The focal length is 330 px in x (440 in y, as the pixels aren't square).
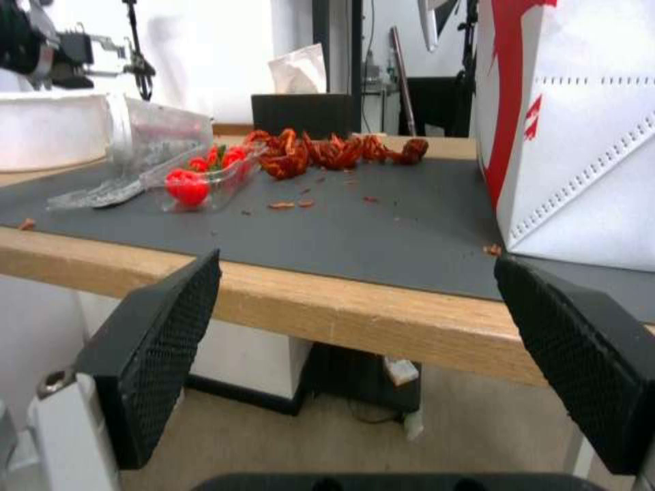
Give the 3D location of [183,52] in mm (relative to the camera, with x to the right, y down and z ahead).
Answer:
(-416, -419, 949)

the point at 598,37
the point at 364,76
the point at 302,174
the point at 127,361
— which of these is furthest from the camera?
the point at 364,76

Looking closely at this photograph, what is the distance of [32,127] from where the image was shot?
537mm

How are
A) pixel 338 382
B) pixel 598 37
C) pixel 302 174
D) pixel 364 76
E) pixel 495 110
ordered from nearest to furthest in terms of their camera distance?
pixel 598 37 → pixel 495 110 → pixel 302 174 → pixel 338 382 → pixel 364 76

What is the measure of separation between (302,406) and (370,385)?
0.258 m

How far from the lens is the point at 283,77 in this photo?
792mm

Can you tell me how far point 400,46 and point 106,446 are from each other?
2.856 metres

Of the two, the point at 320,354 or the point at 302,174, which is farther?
the point at 320,354

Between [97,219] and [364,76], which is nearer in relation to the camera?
[97,219]

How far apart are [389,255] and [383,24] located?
278.8 cm

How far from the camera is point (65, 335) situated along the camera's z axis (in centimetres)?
126.3

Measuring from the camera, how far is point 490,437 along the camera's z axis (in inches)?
43.62

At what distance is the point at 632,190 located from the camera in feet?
0.785

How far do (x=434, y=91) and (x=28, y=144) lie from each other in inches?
102.08

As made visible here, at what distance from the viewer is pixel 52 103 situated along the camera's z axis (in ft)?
1.778

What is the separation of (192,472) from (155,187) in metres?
0.916

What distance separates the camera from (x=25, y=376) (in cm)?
113.5

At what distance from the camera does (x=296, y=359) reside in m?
1.206

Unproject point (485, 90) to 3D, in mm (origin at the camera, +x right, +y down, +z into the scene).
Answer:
(169, -126, 352)

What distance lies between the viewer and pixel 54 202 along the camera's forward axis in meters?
0.375

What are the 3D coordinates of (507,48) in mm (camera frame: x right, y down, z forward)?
(156, -129, 284)

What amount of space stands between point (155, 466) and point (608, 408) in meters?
1.261

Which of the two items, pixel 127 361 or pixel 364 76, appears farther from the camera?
pixel 364 76
